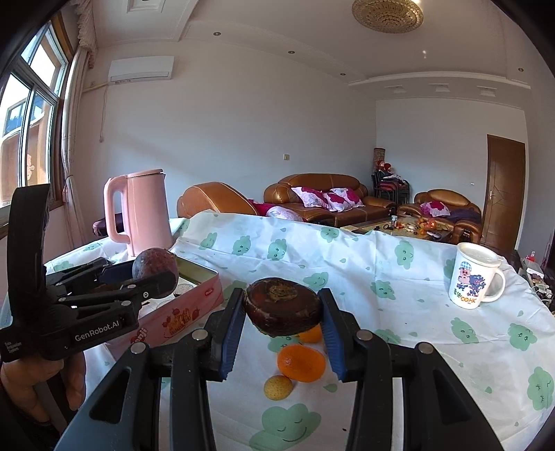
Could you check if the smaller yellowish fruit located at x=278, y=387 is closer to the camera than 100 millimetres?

No

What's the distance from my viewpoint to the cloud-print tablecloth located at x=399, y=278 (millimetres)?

378 millimetres, roughly.

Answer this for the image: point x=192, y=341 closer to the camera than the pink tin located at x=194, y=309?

Yes

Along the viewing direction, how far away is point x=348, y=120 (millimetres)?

The camera is 3552 millimetres from point x=348, y=120.

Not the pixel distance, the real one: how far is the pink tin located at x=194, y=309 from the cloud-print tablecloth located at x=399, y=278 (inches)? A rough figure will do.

~15 inches

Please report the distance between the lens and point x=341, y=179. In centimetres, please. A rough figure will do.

Close to 344 centimetres.

